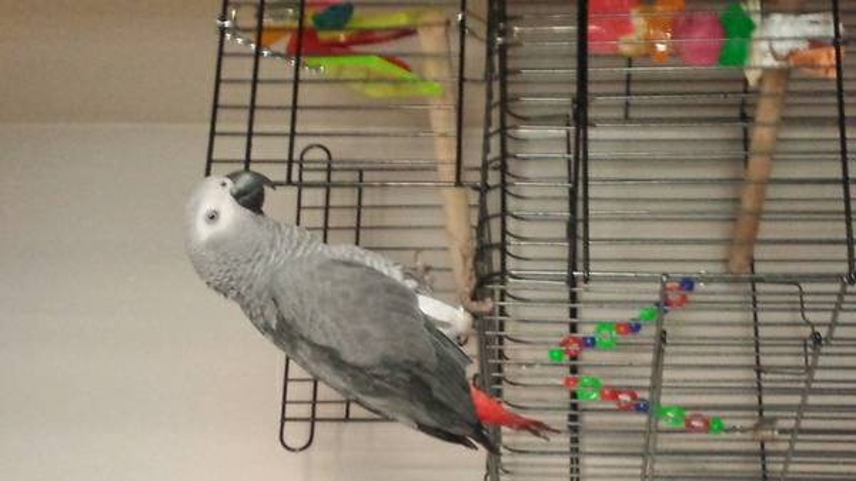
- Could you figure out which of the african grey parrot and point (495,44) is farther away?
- Point (495,44)
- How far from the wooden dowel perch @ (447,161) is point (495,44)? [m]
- 0.115 m
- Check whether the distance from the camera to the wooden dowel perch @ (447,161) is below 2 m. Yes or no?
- Yes
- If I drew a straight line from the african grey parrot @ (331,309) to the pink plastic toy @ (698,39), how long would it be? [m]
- 0.380 m
